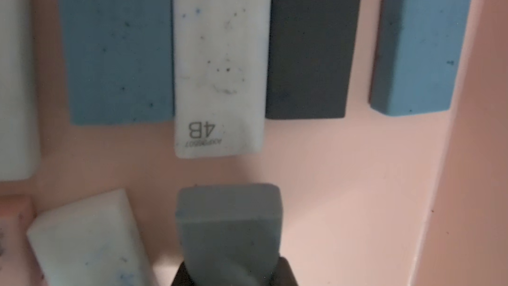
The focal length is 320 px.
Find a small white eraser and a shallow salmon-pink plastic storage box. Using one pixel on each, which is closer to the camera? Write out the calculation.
Small white eraser: pixel (221, 2), depth ~ 7.3 cm
Shallow salmon-pink plastic storage box: pixel (443, 210), depth ~ 11.3 cm
Compare the depths: 7.3 < 11.3
Closer to the camera: small white eraser
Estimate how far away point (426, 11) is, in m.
0.09
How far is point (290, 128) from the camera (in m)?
0.09
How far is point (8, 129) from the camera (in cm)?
7.2
